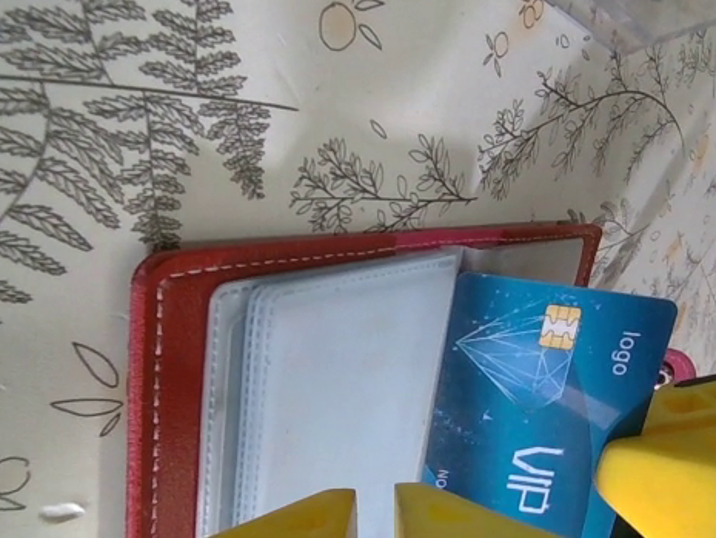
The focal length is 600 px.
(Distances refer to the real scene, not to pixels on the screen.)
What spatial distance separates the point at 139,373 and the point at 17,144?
3.6cm

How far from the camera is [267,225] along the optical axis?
106mm

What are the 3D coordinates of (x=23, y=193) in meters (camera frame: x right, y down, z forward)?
(-0.042, -0.010, 0.077)

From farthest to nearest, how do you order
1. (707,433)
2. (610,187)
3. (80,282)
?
(610,187) → (707,433) → (80,282)

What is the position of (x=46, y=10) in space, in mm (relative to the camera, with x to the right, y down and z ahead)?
(-37, -31, 73)

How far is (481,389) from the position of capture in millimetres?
148

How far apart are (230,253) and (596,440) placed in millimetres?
105

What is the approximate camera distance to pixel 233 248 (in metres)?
0.098

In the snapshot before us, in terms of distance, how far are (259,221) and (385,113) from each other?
0.116 ft

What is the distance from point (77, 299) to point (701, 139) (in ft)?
0.915

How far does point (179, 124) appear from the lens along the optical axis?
89 mm

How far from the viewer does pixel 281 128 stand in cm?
10.3

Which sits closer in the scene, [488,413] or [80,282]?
[80,282]

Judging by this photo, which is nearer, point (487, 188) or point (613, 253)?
point (487, 188)

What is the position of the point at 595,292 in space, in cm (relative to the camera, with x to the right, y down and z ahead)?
(5.6, 0.5, 14.0)

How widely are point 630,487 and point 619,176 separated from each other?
0.117m

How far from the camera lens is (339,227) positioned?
0.119m

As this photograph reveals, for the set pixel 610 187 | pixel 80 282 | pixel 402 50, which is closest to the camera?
pixel 80 282

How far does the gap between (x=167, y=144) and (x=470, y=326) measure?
0.281 ft

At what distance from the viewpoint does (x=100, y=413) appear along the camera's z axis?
0.092 meters

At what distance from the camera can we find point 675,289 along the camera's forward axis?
0.315 metres

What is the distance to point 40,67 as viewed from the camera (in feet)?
0.243

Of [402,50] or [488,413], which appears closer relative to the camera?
[402,50]
